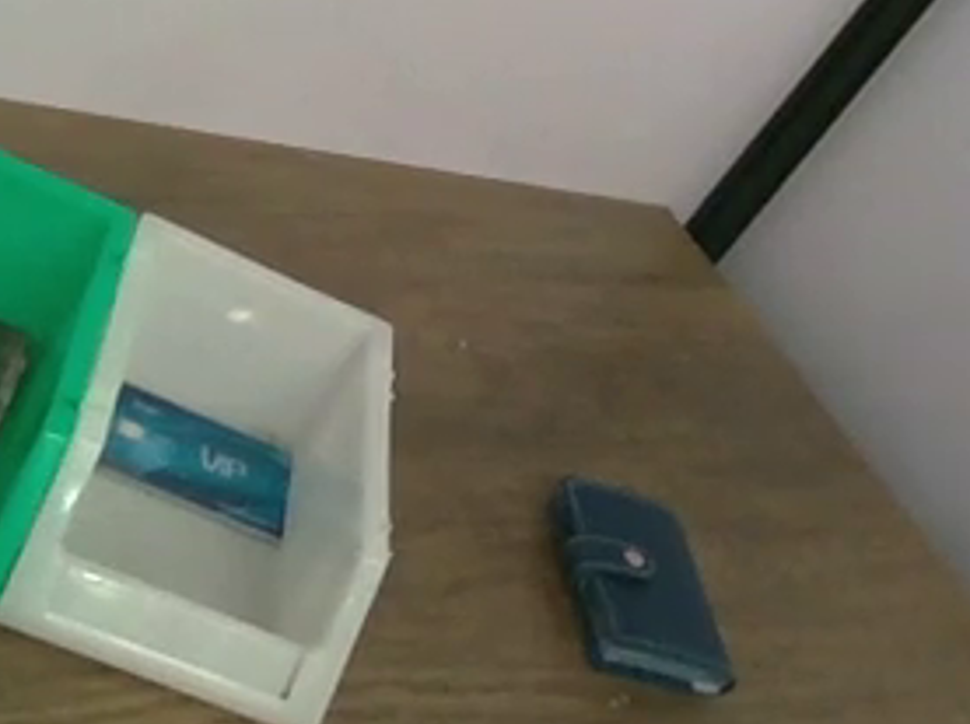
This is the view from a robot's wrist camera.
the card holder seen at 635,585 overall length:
10.7 cm
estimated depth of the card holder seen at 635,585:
64.4 cm
